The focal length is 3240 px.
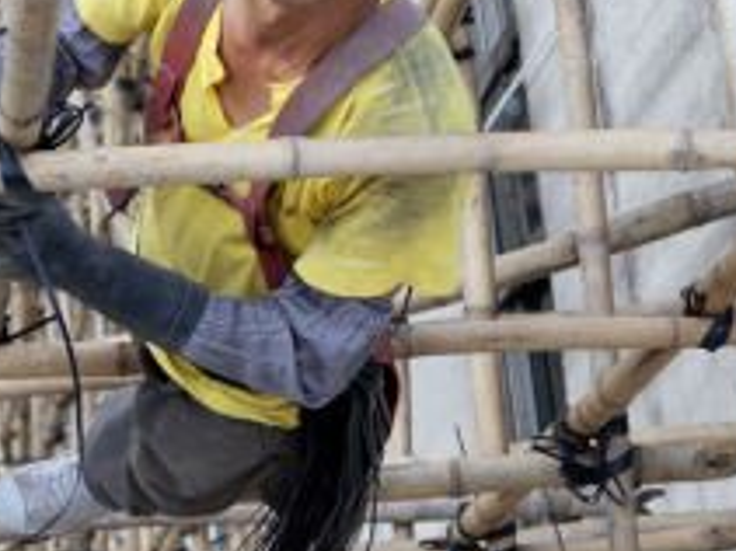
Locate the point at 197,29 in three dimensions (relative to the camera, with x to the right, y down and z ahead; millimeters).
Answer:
(-234, -337, 4444)

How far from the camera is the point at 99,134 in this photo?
29.3ft

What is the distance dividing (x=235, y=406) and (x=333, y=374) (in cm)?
28

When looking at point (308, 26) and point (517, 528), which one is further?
point (517, 528)

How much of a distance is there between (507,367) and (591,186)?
3.61m

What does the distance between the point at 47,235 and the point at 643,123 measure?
142 inches

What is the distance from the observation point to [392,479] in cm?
519

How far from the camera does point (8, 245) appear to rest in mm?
4083

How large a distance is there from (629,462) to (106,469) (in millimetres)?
952

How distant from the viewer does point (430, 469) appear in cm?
517

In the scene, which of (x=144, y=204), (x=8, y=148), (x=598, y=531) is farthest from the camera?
(x=598, y=531)

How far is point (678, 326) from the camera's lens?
4900 millimetres

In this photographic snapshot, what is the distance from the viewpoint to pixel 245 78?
4.45 metres

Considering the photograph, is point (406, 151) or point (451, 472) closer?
point (406, 151)

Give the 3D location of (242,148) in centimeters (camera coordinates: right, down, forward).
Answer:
(-15, -15, 390)

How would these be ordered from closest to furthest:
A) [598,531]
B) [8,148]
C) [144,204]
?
[8,148] < [144,204] < [598,531]

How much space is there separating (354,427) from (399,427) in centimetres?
304

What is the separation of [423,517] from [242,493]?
1.06m

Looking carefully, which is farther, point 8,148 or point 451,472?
point 451,472

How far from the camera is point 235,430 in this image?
15.4ft

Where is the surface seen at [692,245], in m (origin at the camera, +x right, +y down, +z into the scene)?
(0.71, -0.06, 7.15)

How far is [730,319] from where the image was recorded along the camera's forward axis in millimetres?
4960

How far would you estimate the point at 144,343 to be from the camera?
450 centimetres
